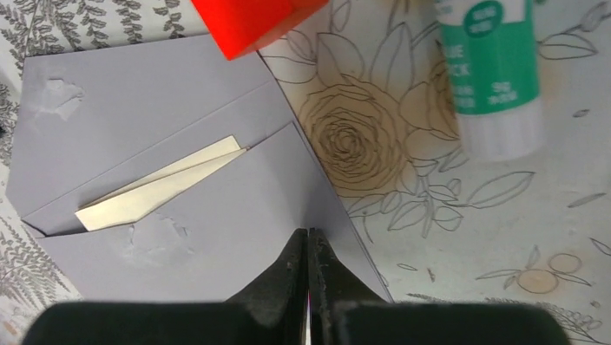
Which of the envelope at (200, 246) and the green-labelled glue stick at (490, 64) is at the front, depth-wise? Tell me briefly.
The green-labelled glue stick is closer to the camera.
Is the spot at (449, 286) less than 260 millimetres away from where the picture was taken?
Yep
What's the depth of the spot at (98, 146) in this frame? Tell me briefly.
Looks like 181 millimetres.
